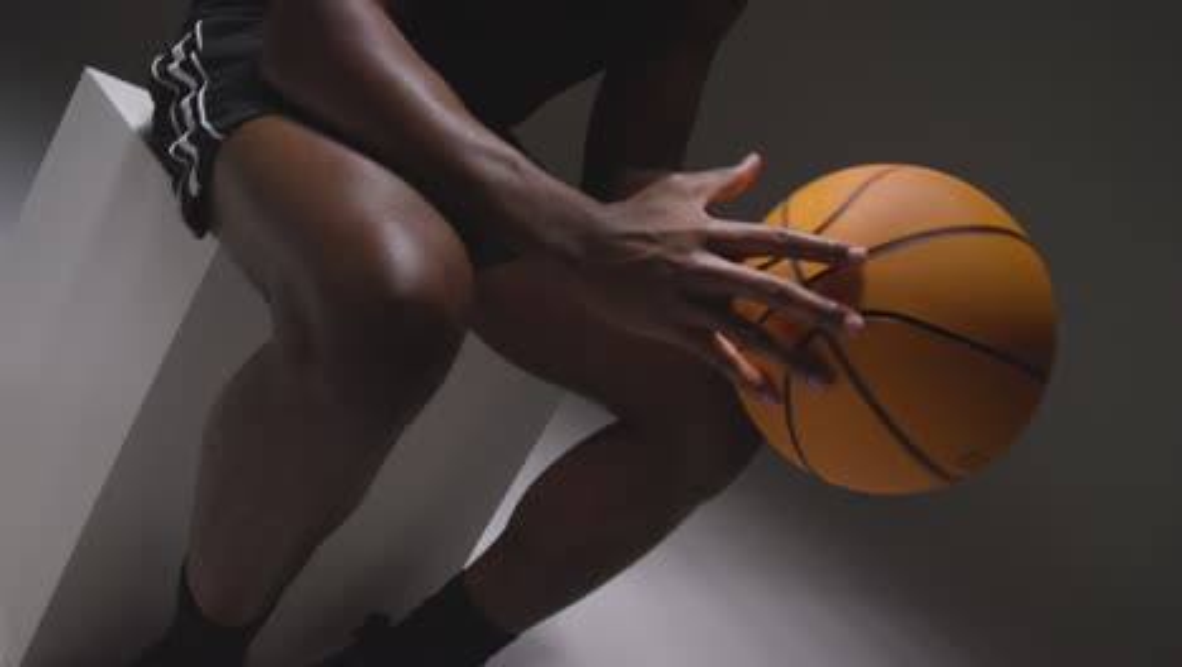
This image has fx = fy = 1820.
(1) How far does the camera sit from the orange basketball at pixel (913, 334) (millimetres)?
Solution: About 1315 millimetres from the camera.
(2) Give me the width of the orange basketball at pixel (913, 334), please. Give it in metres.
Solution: Somewhere near 0.238 metres.
